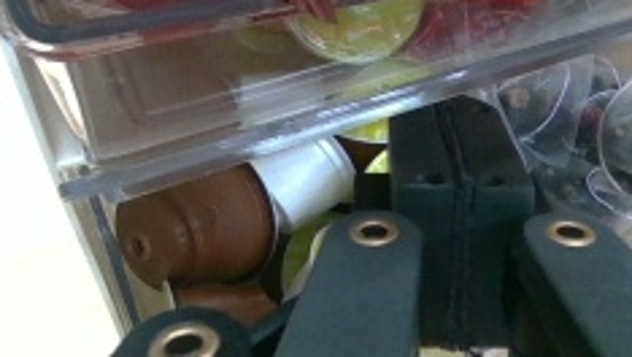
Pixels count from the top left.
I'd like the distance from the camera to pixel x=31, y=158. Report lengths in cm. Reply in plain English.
Pixel x=31, y=158 lies at roughly 30.2 cm from the camera.
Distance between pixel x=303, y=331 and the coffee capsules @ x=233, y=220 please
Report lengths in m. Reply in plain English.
In the real scene, pixel x=303, y=331 and the coffee capsules @ x=233, y=220 are separated by 0.134 m, point to point.
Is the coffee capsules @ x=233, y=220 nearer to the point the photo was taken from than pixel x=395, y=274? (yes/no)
no
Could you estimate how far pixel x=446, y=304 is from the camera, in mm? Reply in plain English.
Relative to the camera, pixel x=446, y=304 sits at a depth of 87 mm.
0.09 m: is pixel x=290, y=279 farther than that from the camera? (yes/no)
yes
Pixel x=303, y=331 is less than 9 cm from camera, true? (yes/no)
yes
